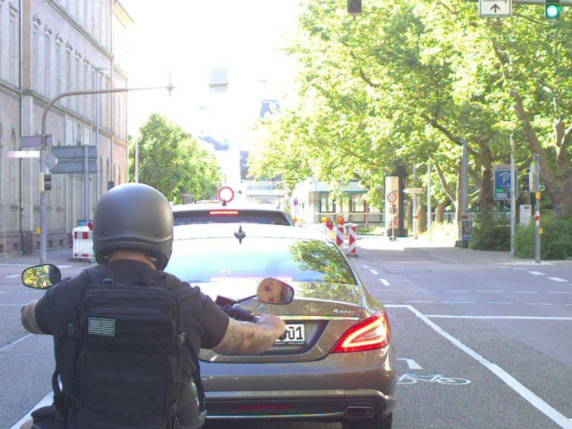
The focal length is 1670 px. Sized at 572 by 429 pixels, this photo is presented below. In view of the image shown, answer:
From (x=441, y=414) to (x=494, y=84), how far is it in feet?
156

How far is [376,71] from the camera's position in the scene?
251ft

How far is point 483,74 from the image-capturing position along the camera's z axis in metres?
58.5

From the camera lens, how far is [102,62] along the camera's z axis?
261 feet

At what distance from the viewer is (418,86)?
229 feet

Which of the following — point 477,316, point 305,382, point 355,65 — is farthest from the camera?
point 355,65

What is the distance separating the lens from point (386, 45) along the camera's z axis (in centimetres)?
7543

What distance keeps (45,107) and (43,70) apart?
4.39 feet

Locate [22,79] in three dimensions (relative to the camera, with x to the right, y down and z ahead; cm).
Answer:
(-913, -465, 5771)

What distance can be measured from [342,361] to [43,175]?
52.0 meters

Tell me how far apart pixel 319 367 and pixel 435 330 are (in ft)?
39.6

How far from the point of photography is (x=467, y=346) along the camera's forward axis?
19261 mm

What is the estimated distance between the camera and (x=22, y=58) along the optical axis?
5760cm

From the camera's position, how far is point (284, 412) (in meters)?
9.60

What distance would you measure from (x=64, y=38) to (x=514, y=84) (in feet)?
63.2

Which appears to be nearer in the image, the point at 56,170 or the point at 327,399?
the point at 327,399

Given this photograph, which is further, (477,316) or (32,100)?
(32,100)

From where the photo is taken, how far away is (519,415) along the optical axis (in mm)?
12636

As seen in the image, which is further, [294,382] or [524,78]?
[524,78]

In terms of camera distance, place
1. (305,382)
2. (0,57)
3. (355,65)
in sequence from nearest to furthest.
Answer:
(305,382) < (0,57) < (355,65)

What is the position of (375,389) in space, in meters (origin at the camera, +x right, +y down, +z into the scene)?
(0.52, 1.01, 9.71)

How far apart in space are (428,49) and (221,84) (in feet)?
62.8

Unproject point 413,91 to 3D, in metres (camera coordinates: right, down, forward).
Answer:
(5.37, -5.18, 70.36)
